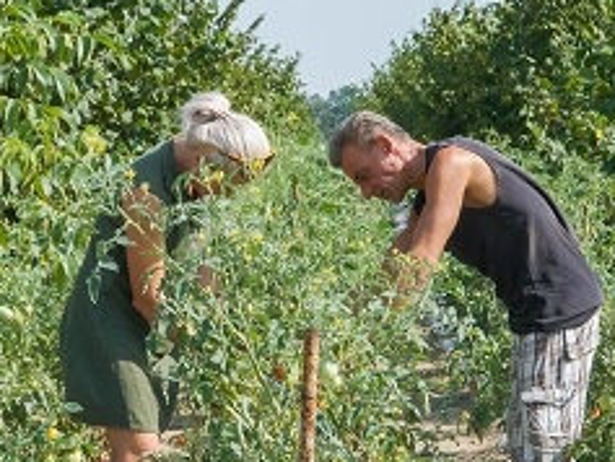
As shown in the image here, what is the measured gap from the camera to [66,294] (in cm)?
552

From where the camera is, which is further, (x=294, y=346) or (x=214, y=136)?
(x=214, y=136)

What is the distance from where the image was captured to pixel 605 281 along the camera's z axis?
20.7 feet

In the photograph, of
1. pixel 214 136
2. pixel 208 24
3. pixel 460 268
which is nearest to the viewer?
pixel 214 136

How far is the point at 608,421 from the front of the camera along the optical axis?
5.04 meters

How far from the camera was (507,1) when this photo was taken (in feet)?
67.2

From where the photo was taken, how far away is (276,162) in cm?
578

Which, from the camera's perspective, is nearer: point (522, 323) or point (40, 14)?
point (522, 323)

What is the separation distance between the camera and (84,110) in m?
8.41

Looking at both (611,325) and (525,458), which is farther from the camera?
(611,325)

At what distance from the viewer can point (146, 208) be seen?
4.57 meters

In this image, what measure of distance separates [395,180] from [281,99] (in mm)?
16678

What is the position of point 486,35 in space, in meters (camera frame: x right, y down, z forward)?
(1.74, -1.91, 20.66)

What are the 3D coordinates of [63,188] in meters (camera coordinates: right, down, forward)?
(-0.66, -0.12, 5.70)

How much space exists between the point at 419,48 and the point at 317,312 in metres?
24.7

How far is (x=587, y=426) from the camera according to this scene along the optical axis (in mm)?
5586

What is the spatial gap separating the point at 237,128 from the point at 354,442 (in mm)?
1000

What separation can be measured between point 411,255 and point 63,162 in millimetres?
1105

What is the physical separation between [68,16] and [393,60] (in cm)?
3041

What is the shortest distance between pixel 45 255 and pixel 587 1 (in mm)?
13874

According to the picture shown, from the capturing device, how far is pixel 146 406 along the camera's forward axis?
4874mm

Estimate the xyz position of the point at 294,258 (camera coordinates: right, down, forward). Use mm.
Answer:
(-25, 52, 4004)

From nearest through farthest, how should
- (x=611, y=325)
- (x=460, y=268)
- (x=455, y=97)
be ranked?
(x=611, y=325) → (x=460, y=268) → (x=455, y=97)
